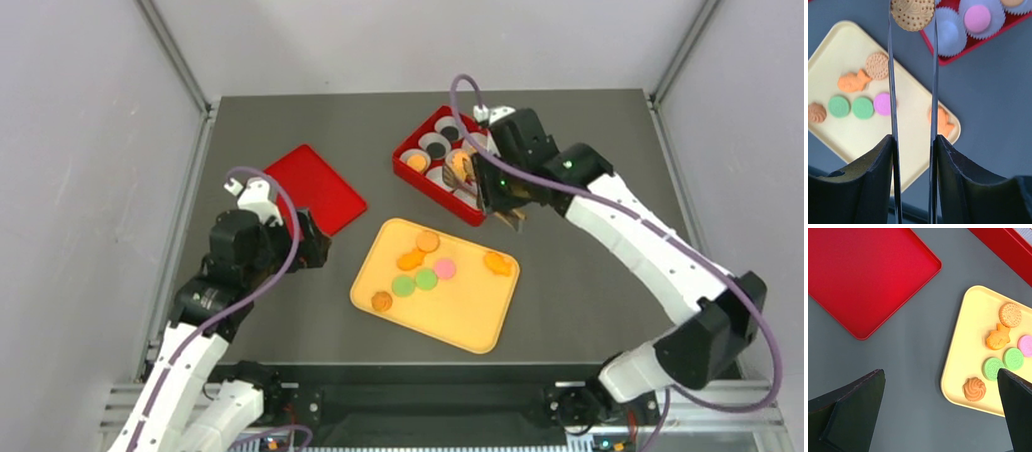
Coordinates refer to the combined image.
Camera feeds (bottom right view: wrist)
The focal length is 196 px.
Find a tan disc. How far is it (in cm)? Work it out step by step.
Location: (1010, 315)
Opposite edges: (1010, 302), (1010, 327)
Size in the image = 327 - 302 = 25 px
Actual size: about 4.9 cm
Depth = focal length * actual size / size in the image = 196 * 4.9 / 25 = 38.4 cm
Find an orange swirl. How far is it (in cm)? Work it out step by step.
Location: (974, 388)
Opposite edges: (972, 378), (977, 401)
Size in the image = sqrt((977 - 972)^2 + (401 - 378)^2) = 24 px
Actual size: about 4.0 cm
Depth = focal length * actual size / size in the image = 196 * 4.0 / 24 = 32.7 cm
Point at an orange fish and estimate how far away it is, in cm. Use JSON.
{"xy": [996, 338], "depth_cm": 35.7}
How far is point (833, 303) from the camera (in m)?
0.298
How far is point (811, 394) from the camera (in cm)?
27.7
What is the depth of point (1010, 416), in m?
0.122
